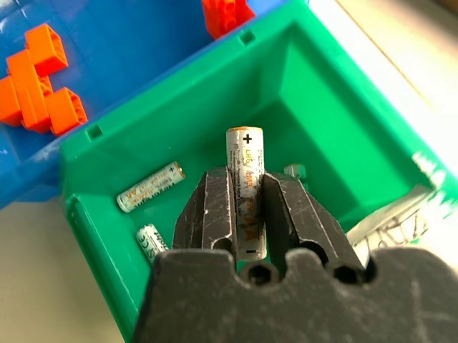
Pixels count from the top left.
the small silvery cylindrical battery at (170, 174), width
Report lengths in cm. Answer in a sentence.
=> The real-world width of the small silvery cylindrical battery at (170, 174) is close to 1.4 cm.
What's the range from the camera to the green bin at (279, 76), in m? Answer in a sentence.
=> Along the camera's viewing axis, the green bin at (279, 76) is 0.188 m out.
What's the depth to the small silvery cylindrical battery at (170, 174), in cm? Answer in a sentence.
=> In camera coordinates, the small silvery cylindrical battery at (170, 174) has a depth of 20.7 cm.
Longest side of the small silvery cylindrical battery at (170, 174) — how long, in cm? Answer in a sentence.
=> Measured end to end, the small silvery cylindrical battery at (170, 174) is approximately 5.4 cm.
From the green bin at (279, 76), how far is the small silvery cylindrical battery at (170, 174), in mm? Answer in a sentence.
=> The real-world distance between the green bin at (279, 76) and the small silvery cylindrical battery at (170, 174) is approximately 102 mm.
